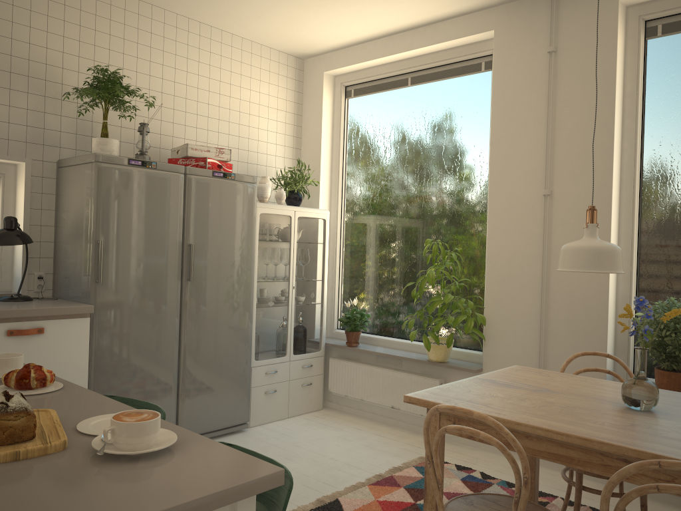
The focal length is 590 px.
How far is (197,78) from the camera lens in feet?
14.1

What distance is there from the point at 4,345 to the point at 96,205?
854mm

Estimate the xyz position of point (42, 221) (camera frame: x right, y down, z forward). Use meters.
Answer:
(-1.78, -0.17, 3.52)

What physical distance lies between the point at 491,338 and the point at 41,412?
9.86 ft

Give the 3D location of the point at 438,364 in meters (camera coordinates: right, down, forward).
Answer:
(0.66, 0.77, 3.99)

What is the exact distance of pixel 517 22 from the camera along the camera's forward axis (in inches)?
148

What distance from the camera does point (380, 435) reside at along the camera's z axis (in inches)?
161

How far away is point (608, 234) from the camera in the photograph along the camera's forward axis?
132 inches

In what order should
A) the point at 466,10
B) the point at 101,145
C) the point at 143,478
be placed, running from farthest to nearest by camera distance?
the point at 466,10, the point at 101,145, the point at 143,478

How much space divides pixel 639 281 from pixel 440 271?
1194 mm

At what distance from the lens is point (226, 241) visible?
3.88 metres

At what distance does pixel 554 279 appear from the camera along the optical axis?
3.56 meters

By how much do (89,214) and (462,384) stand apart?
221cm

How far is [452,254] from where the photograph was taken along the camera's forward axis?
13.0ft

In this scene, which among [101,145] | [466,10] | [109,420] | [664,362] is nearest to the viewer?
[109,420]

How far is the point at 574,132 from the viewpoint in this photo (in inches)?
138

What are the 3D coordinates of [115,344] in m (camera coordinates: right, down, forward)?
(-1.27, 0.53, 3.33)

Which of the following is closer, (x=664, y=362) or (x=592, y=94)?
(x=664, y=362)

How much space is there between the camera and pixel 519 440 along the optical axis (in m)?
1.85

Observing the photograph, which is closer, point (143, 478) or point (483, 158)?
point (143, 478)

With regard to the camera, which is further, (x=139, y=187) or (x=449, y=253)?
(x=449, y=253)

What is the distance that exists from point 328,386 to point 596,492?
2.64m

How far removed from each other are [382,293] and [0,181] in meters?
2.73
